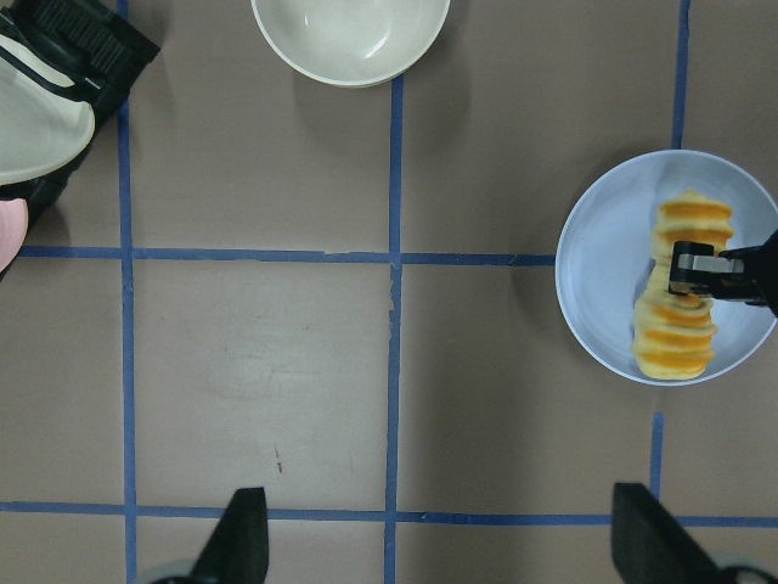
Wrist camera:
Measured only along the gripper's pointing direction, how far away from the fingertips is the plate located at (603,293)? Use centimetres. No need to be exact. roughly 35 centimetres
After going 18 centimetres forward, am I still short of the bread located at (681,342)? yes
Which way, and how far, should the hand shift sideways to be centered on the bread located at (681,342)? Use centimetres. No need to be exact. 22 centimetres right
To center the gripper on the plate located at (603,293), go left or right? right
